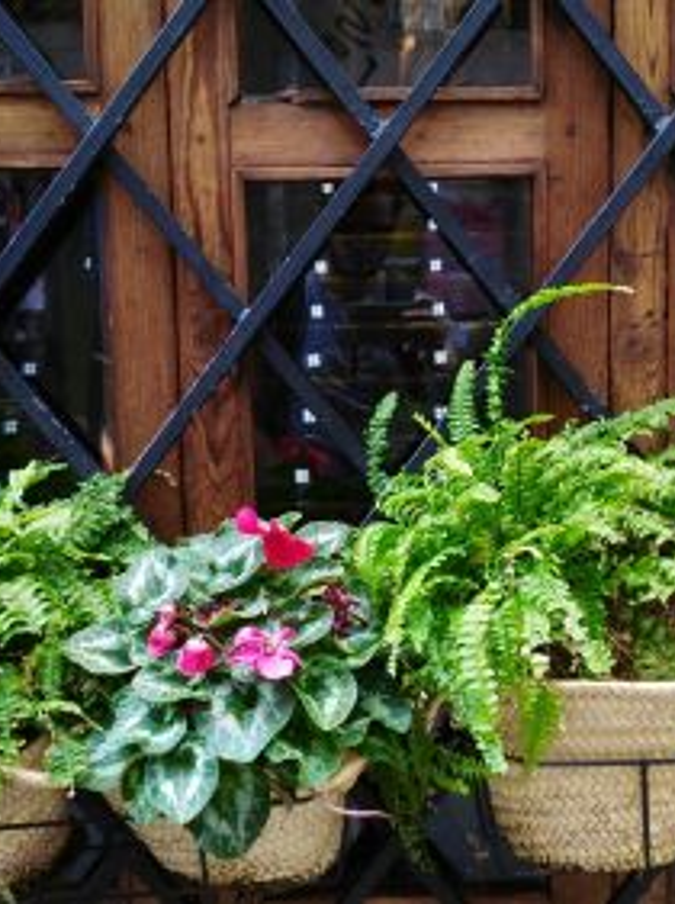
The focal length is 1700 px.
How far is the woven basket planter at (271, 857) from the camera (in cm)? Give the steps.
Endpoints: (135, 837), (364, 769)
Physical size: about 30.8 cm
Apparent size = sqrt((364 - 135)^2 + (837 - 769)^2) = 239 px
Depth = focal length * physical size / apparent size = 1700 * 30.8 / 239 = 219.1 cm
